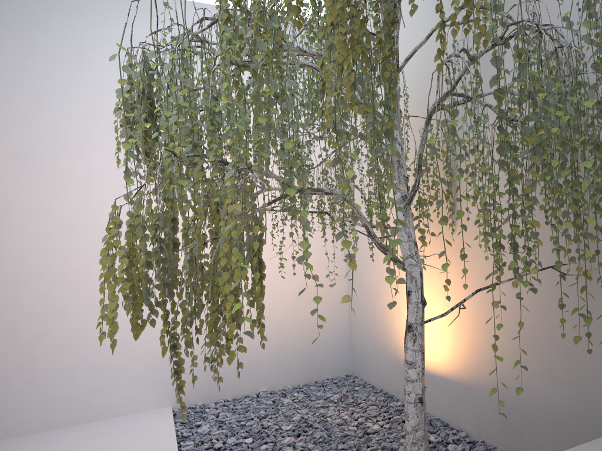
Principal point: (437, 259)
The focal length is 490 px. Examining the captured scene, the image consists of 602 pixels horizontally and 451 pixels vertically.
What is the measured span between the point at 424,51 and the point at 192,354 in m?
2.31

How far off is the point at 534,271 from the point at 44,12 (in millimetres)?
4164

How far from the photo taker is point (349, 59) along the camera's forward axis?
125 centimetres

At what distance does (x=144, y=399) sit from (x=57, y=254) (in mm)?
1224

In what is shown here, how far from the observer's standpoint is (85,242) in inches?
141

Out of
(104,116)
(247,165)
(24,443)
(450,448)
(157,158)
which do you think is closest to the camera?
(247,165)

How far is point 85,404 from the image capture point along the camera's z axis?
3.57 meters

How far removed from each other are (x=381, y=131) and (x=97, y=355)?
3327 mm

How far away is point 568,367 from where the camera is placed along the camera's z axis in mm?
2166

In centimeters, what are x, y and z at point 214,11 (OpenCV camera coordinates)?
(-188, -202, 404)

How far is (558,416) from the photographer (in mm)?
2240

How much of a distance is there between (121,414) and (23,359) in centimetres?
74

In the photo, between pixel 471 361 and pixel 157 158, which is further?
pixel 471 361

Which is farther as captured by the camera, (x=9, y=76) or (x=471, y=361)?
(x=9, y=76)

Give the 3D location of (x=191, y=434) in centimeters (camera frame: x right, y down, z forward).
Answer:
(-161, 116, 325)

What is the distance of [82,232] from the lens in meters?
3.58

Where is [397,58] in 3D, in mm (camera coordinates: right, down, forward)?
(-208, -890, 2192)

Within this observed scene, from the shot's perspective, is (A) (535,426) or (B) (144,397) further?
(B) (144,397)

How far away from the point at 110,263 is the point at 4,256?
2895 millimetres

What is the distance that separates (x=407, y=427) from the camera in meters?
2.24

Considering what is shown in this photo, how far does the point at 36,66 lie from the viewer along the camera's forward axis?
11.3 ft

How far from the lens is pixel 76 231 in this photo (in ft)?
11.7

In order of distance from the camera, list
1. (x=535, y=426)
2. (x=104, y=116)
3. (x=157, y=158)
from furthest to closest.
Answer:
(x=104, y=116) → (x=535, y=426) → (x=157, y=158)
